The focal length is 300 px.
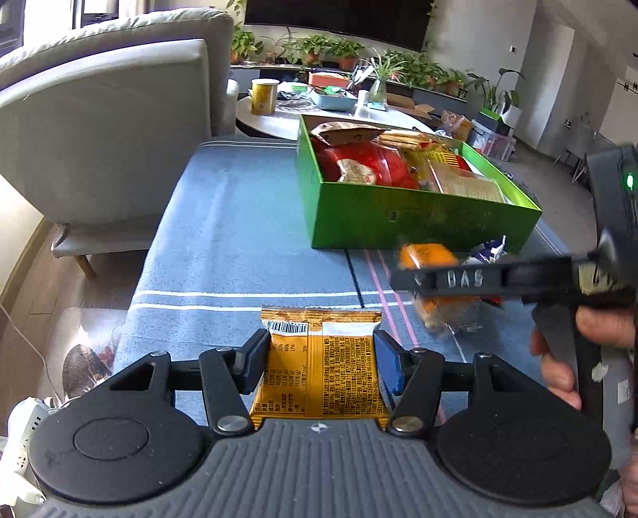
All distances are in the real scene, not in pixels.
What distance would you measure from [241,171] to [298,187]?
80 mm

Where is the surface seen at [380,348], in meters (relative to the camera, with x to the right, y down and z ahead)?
(0.026, 0.034, 0.120)

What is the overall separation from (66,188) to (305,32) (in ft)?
7.324

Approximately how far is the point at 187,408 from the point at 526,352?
27.0cm

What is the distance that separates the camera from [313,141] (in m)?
0.312

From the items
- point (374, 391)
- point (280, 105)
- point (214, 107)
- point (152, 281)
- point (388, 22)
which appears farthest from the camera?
point (388, 22)

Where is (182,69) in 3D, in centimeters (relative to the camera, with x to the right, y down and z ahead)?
(-20.0, -29.1, 33.3)

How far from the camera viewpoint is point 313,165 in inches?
9.96

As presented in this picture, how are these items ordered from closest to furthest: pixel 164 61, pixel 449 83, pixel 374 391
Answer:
pixel 374 391 → pixel 164 61 → pixel 449 83

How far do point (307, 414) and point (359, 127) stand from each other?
273 millimetres

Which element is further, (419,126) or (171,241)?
(419,126)

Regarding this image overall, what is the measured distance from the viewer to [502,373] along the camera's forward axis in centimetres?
7.5

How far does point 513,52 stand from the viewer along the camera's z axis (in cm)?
212.6

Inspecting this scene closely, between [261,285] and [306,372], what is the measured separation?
0.381ft

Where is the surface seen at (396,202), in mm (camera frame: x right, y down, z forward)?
(67, -56, 246)

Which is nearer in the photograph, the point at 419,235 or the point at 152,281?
the point at 152,281

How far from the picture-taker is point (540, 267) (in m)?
0.110

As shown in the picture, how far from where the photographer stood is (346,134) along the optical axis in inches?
11.42

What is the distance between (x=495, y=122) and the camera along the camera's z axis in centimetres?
211.5

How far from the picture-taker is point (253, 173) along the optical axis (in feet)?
1.168

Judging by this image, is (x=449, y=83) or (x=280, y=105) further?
(x=449, y=83)

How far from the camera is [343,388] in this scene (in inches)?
4.78

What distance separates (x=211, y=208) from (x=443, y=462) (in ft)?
0.978
